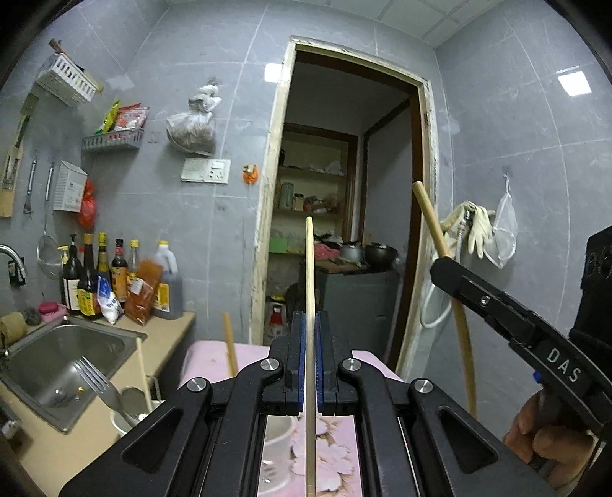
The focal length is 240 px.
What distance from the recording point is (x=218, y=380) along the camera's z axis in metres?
0.410

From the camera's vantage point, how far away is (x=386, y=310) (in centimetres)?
137.5

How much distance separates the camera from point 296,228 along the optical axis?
2163mm

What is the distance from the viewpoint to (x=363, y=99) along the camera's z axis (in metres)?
1.670

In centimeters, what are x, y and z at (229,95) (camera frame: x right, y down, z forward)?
(-29.6, -61.9, 70.0)

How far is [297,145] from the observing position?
2087 millimetres

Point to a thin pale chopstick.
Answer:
(310,291)

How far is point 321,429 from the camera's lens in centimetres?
31.1

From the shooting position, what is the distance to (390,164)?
1552mm

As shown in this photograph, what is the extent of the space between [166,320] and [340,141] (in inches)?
83.52

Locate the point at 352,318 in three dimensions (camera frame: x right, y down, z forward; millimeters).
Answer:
(259, 344, 1300)

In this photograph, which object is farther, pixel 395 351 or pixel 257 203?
pixel 395 351

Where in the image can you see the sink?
[57,367]

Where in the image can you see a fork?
(98,386)

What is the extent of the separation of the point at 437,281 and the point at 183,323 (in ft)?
2.408

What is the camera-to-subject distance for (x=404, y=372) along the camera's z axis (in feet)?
3.291

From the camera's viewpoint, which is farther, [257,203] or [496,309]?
[257,203]

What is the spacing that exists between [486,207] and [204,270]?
3.662 feet

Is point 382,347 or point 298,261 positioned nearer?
point 382,347

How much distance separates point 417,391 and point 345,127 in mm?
2374
